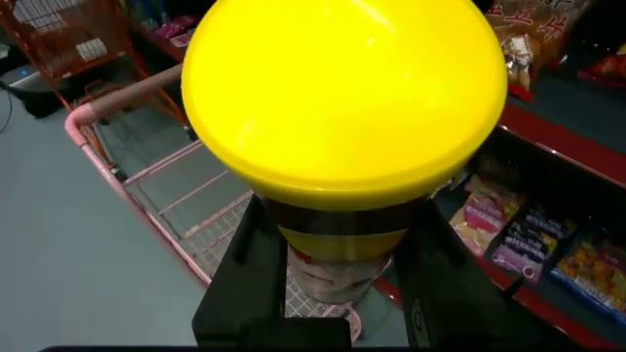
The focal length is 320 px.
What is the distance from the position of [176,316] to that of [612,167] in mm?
1458

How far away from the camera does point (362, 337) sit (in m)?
1.176

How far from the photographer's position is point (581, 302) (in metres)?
0.733

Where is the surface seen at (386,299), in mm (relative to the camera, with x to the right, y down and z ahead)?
(293, 460, 1242)

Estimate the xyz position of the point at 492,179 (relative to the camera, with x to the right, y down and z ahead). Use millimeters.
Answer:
(529, -5, 931)

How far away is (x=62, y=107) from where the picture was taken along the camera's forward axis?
7.153 feet

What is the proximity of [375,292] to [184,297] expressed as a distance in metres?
0.811

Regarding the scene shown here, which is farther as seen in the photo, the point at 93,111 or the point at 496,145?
the point at 496,145

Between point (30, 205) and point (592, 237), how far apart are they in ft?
7.773

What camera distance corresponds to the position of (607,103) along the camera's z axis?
1.791 ft

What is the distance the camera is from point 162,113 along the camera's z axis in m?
2.068

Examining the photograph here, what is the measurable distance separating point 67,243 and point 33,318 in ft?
1.115

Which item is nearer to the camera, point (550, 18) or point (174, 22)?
point (550, 18)

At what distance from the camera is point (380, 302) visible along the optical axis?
1.241 m

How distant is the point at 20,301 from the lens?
4.617 feet

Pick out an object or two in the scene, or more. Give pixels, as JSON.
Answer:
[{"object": "lid", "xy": [341, 93]}]

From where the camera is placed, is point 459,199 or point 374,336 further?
point 374,336

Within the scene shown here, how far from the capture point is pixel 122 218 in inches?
63.92
